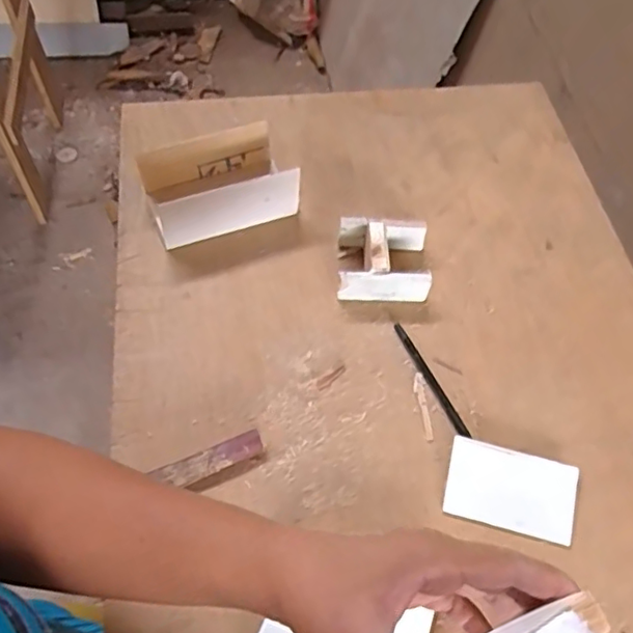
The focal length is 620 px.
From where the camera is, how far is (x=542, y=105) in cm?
75.4

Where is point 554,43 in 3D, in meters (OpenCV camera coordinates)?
(0.398, -0.457, 1.040)

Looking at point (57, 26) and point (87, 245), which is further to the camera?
point (57, 26)

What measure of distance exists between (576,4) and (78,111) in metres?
1.408

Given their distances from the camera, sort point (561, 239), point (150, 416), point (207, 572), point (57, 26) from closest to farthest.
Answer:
point (207, 572) → point (150, 416) → point (561, 239) → point (57, 26)

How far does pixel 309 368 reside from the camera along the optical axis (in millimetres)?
567

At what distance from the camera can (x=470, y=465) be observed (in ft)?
1.702

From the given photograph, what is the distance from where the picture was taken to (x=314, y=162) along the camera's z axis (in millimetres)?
699

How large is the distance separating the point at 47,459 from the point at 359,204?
0.430 metres

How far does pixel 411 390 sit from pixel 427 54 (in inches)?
43.78

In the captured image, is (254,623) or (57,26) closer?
(254,623)

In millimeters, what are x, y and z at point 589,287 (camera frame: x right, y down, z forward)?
(275, -29, 626)

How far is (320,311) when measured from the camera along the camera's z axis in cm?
60.6

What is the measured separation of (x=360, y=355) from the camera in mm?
578

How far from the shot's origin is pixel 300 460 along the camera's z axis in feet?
1.713

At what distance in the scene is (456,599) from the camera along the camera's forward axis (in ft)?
1.117

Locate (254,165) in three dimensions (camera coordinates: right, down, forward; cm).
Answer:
(-6.8, -16.6, 68.5)

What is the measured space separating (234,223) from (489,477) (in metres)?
0.346

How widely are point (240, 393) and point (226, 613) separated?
17.7cm

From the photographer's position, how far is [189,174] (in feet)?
2.164

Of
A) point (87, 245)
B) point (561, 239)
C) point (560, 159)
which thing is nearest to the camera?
point (561, 239)

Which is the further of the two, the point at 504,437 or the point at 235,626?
the point at 504,437

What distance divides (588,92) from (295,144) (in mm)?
530
